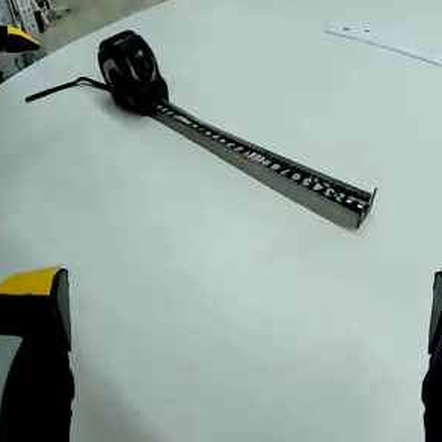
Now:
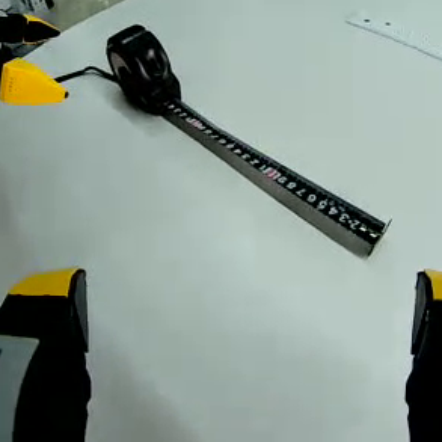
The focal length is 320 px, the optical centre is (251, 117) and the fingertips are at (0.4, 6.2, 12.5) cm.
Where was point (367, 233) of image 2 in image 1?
[354, 204]
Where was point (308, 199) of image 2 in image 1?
[293, 178]
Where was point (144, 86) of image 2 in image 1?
[132, 86]
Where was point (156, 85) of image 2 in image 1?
[144, 85]
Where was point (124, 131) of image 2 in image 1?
[112, 132]
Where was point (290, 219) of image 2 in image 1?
[275, 199]
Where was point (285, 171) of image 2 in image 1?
[269, 155]
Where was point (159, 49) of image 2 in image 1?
[147, 50]
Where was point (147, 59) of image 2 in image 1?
[136, 59]
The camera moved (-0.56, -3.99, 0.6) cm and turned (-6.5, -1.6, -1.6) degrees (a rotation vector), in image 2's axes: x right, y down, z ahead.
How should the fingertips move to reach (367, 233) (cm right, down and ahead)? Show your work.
Same point in image 1: (354, 204)
Lens distortion: noticeable, but triangulation still works here
Without the rotation = (354, 204) rotated by (6.5, 1.6, 1.6) degrees = (359, 170)
Shift in y = 170 - 233 = -63 px
Pixels from centre = 170 - 117 = 53 px
Depth = (focal length · move down - pixels from centre · move ahead) / shift = (320 · (-3.99) - 53 · 0.6) / (-63) = (-1276.8 - 31.8) / (-63) = -1308.6 / (-63) = 20.8 cm
Right of the camera ≈ 8.3 cm
Down from the camera ≈ 8.3 cm
From the fingertips = (right, down, depth) - fingertips = (8.3, 8.3, 20.8) - (0.4, 6.2, 12.5) = (7.9, 2.1, 8.3) cm
Between the fingers? no
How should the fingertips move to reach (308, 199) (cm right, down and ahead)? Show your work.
Same point in image 1: (293, 178)
Lens distortion: small
Without the rotation = (293, 178) rotated by (6.5, 1.6, 1.6) degrees = (300, 142)
Shift in y = 142 - 199 = -57 px
Pixels from centre = 142 - 117 = 25 px
Depth = (focal length · move down - pixels from centre · move ahead) / shift = (320 · (-3.99) - 25 · 0.6) / (-57) = (-1276.8 - 15) / (-57) = -1291.8 / (-57) = 22.7 cm
Right of the camera ≈ 4.2 cm
Down from the camera ≈ 6.1 cm
From the fingertips = (right, down, depth) - fingertips = (4.2, 6.1, 22.7) - (0.4, 6.2, 12.5) = (3.8, -0.1, 10.2) cm
Between the fingers? no
